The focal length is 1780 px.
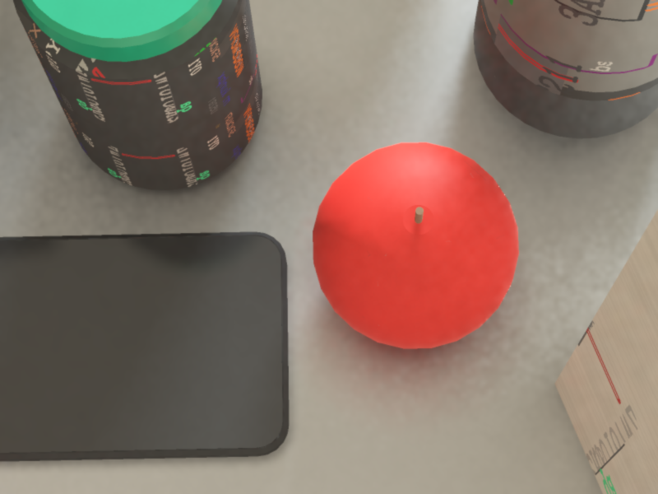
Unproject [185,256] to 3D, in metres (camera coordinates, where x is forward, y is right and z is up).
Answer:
(0.614, -0.050, -0.003)

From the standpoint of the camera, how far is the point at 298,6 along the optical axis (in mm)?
647

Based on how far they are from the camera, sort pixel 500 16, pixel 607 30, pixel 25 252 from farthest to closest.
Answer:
1. pixel 25 252
2. pixel 500 16
3. pixel 607 30

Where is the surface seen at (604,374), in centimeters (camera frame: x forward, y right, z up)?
(52.5, 8.1, -3.7)

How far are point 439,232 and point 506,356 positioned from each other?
7.3 centimetres

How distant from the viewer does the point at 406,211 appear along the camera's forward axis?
0.561 metres

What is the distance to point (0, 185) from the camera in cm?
63.1

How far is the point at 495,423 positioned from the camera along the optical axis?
60.6 cm

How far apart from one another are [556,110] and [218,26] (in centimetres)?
14.4

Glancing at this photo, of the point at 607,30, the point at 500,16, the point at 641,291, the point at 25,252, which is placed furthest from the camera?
the point at 25,252

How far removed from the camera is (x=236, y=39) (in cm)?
54.0

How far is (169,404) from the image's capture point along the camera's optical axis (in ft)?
1.972

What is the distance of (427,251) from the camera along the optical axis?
558 millimetres

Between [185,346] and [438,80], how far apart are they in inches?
5.22

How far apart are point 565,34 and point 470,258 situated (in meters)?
0.076

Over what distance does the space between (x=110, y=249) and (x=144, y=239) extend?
0.012m

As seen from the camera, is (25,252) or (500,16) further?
(25,252)

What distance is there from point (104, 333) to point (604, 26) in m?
0.200

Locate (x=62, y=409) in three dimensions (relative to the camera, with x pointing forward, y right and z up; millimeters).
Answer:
(601, -90, -55)

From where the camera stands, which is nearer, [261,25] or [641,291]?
[641,291]

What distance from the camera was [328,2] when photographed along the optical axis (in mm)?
647

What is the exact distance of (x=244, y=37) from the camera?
1.807ft
